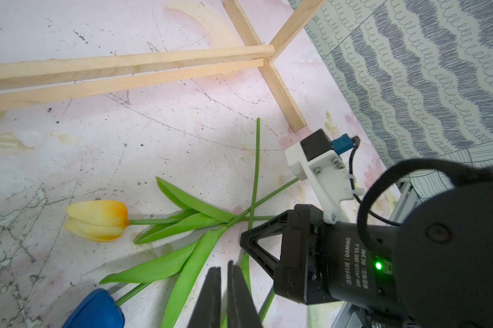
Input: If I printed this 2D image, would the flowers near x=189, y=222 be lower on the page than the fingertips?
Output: No.
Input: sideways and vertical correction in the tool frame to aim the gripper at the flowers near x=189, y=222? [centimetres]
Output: It's 3.6 centimetres to the left and 5.7 centimetres down in the gripper's frame.
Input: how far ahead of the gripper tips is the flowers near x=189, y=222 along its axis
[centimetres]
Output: It's 10.1 centimetres.
